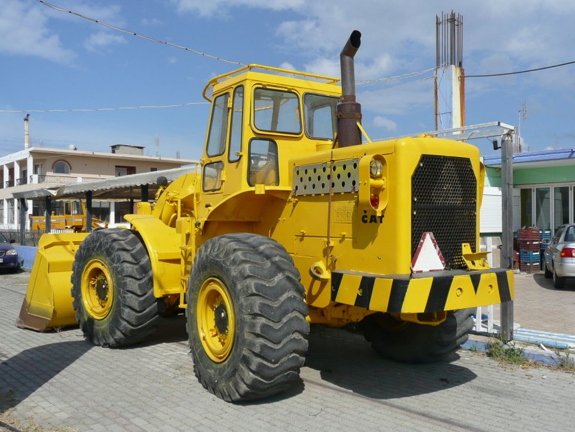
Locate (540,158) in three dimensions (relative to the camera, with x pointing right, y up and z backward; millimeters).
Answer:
(7595, 1740, -17542)

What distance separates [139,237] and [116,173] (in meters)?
43.5

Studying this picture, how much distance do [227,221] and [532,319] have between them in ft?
17.7

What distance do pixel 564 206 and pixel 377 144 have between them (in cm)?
1577

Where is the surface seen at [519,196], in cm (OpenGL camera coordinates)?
(783, 67, -1969)

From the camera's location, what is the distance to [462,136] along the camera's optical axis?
24.2 feet

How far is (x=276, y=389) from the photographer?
16.6 feet

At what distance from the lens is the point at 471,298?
495cm

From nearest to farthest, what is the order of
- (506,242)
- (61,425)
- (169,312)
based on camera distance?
1. (61,425)
2. (506,242)
3. (169,312)

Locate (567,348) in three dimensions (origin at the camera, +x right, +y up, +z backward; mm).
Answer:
(3317, -1568, -6874)

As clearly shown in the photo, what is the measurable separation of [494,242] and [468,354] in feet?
8.29

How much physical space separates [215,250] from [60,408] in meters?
1.92

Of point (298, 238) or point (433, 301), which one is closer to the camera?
point (433, 301)

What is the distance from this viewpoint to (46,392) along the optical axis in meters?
5.63

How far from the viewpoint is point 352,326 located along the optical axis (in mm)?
8282

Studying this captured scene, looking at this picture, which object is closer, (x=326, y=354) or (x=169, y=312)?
(x=326, y=354)

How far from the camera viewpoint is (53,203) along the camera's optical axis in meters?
33.7

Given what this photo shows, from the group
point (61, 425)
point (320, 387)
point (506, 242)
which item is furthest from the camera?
point (506, 242)

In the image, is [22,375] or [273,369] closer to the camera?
[273,369]

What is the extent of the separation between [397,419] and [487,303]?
128 cm

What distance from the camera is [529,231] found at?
52.8ft

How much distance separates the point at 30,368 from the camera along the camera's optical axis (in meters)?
6.56

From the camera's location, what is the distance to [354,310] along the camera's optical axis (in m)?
5.49
